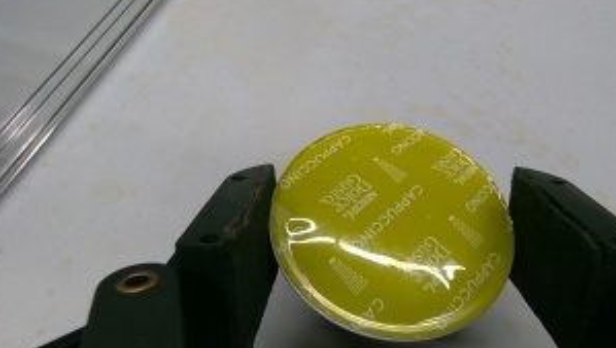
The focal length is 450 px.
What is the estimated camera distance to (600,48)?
0.185 meters

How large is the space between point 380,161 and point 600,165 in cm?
10.5

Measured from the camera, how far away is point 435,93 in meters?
0.168

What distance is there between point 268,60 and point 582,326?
14.3 cm

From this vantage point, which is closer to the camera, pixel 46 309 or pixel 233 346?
pixel 233 346

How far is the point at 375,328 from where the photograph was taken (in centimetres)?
7.6

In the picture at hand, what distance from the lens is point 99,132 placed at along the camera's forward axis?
0.516 feet

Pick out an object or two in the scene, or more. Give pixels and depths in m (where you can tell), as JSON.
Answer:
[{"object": "yellow-lidded capsule", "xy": [392, 229], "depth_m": 0.086}, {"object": "clear box wall", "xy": [33, 52]}]

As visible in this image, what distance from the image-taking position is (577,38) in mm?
189

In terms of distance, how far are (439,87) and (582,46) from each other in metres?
0.074

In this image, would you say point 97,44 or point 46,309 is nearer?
point 46,309

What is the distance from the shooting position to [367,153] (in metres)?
0.095

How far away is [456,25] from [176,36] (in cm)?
11.7

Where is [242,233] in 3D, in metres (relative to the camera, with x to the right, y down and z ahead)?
(-0.011, 0.010, 0.076)

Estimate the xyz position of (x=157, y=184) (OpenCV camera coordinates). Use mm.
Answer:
(-46, 3, 146)

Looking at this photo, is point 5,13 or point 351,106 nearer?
point 351,106

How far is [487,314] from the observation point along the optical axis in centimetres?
12.0

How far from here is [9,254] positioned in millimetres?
133
